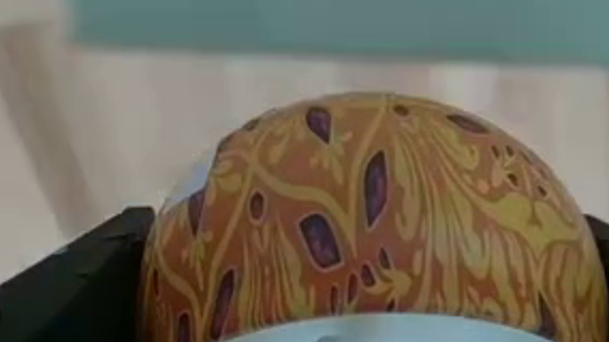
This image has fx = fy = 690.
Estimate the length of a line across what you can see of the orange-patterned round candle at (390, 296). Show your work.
Real span: about 5.7 cm
Edge pixels: (142, 296), (605, 296)
Span in the image = 605 - 142 = 463 px
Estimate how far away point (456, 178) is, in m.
0.076
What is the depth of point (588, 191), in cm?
31.5
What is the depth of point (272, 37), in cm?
26.6
